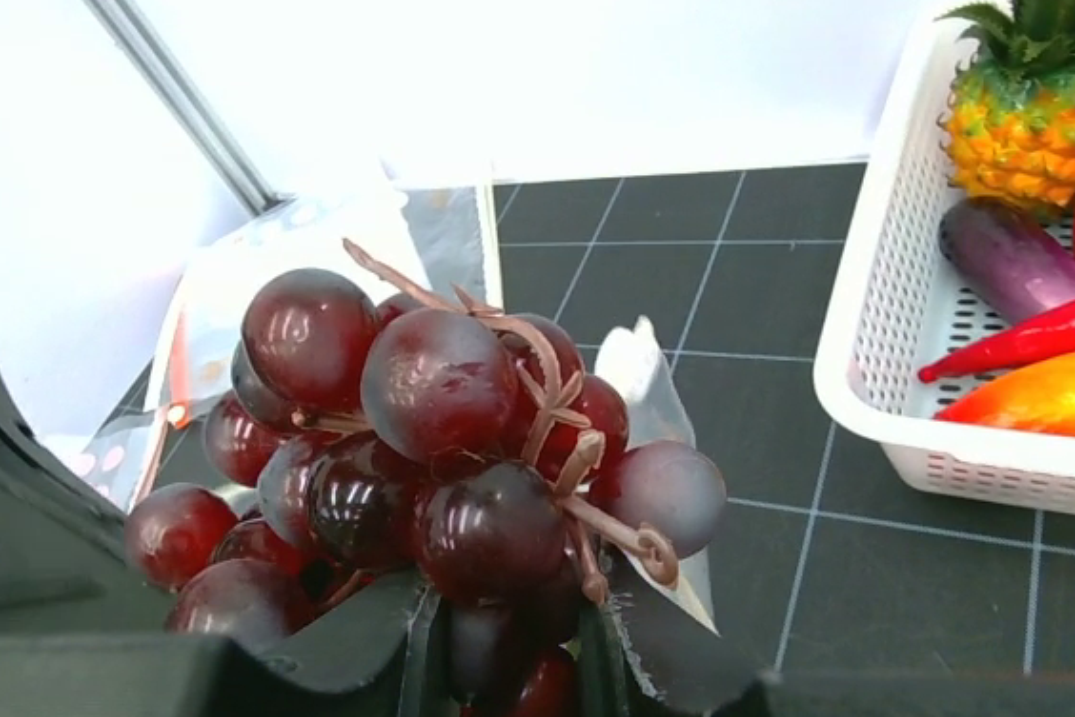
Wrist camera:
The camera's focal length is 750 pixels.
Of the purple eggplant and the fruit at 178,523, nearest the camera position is the fruit.
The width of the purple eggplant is 0.05 metres.
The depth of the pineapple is 0.39 metres.
